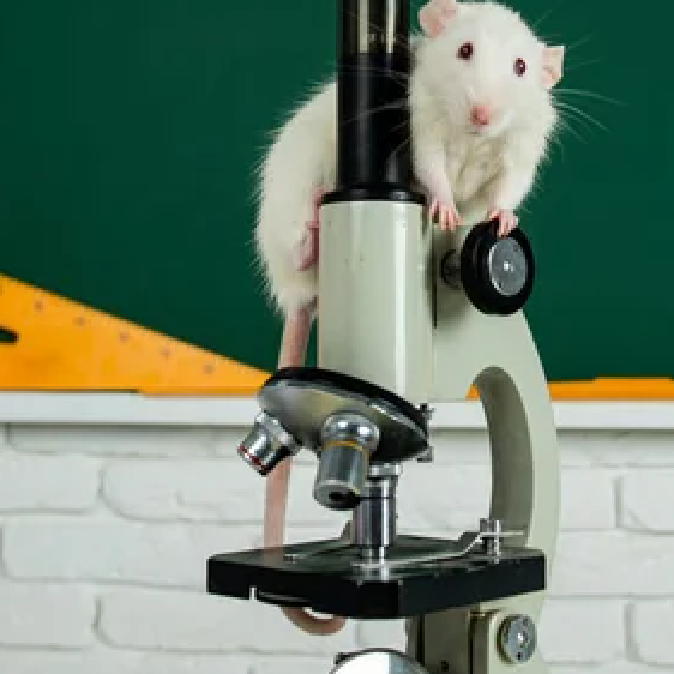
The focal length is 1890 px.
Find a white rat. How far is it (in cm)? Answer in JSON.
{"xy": [449, 166], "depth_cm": 72.6}
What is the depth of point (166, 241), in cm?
108.6
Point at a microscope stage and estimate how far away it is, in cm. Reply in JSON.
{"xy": [372, 584], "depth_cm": 62.6}
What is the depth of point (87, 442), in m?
1.087
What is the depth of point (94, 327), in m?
1.077
